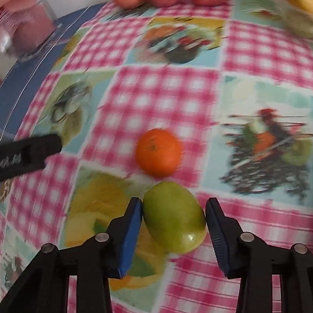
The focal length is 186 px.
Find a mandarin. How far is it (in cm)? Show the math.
Location: (158, 152)
Endpoints: (136, 142), (181, 163)
Size in pixels = √((181 - 136)² + (163 - 142)²) = 50 px
Actual size ≈ 3.8 cm
Distance = focal length × actual size / size in pixels = 186 × 3.8 / 50 = 14.1 cm
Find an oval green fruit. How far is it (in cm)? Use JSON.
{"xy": [174, 217], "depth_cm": 9.8}
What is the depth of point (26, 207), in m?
0.178
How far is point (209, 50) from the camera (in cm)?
19.1
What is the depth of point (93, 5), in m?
0.341
